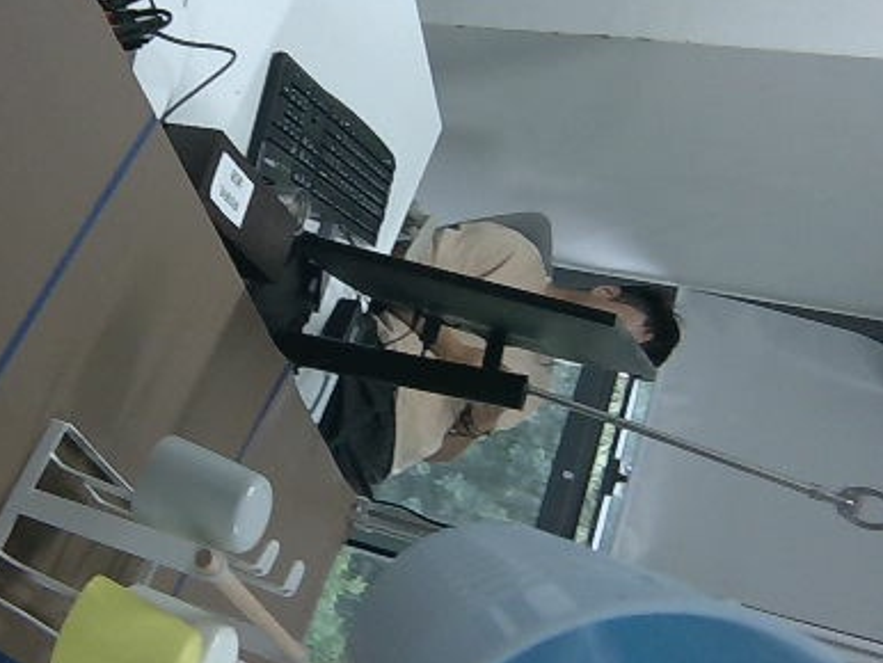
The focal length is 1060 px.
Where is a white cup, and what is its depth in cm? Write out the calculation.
Location: (204, 497)
Opposite edges: (143, 472), (267, 526)
Size in pixels = √((267 − 143)² + (526 − 472)²) = 135 px
Actual size ≈ 10.0 cm
Depth = focal length × actual size ÷ size in pixels = 1060 × 10.0 ÷ 135 = 78.5 cm
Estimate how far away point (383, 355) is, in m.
1.282
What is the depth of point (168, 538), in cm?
71.6
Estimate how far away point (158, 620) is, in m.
0.713
